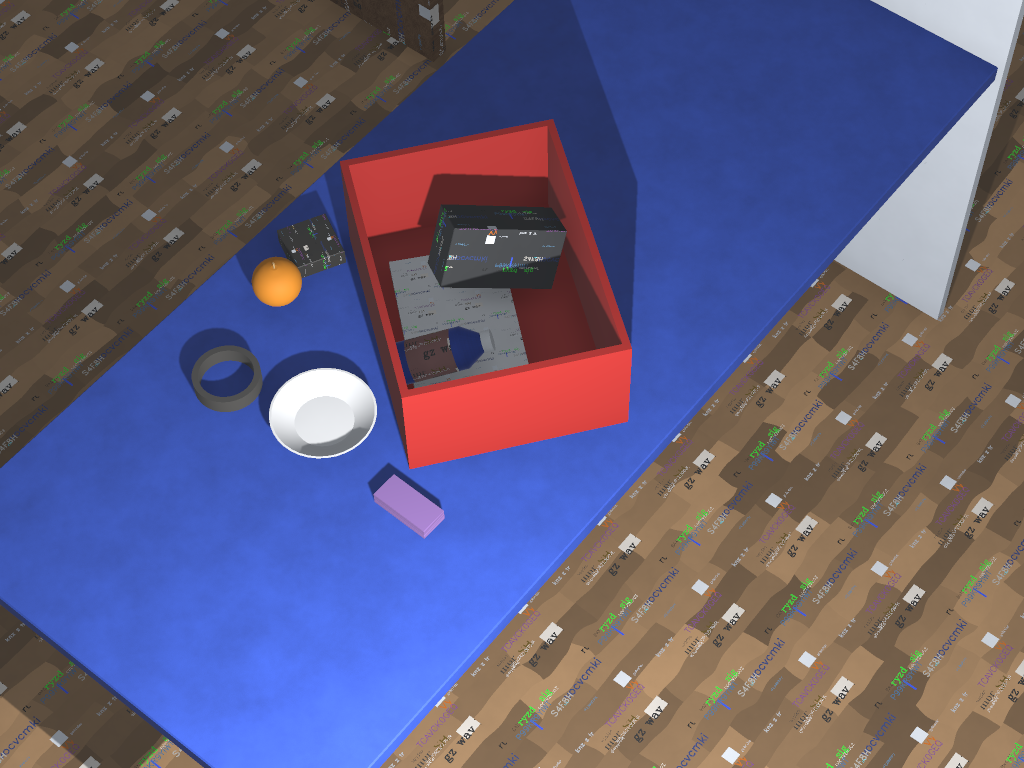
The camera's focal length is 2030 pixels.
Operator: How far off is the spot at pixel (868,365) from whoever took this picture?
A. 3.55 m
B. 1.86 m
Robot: A
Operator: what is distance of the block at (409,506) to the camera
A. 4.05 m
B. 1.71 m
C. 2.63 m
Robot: C
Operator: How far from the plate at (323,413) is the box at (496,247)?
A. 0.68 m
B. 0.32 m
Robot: B
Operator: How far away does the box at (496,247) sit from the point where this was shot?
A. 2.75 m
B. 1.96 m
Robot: A
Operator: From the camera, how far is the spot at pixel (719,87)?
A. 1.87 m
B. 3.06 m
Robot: B
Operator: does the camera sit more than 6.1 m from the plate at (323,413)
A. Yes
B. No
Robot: B
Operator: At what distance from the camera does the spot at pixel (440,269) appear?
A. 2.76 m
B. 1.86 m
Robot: A
